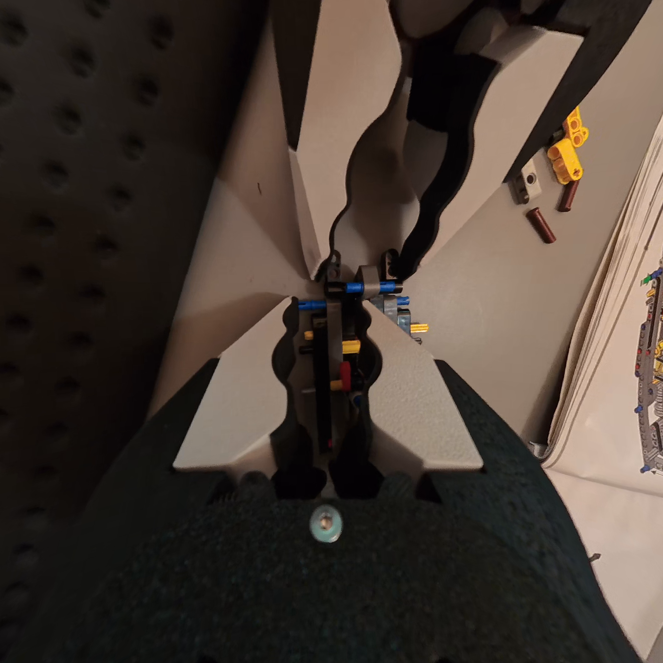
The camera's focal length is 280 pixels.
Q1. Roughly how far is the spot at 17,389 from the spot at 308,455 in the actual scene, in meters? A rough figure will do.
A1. Just about 0.14 metres.

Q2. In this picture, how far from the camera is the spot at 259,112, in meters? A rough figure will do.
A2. About 0.14 metres from the camera.

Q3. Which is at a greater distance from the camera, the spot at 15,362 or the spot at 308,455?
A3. It's the spot at 308,455.

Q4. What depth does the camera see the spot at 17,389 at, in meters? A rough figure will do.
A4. About 0.12 metres from the camera.

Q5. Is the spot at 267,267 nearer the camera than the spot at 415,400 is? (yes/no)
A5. no

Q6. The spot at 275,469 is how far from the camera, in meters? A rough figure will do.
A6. Somewhere near 0.07 metres.

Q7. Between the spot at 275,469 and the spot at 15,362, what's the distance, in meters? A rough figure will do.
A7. Roughly 0.13 metres.

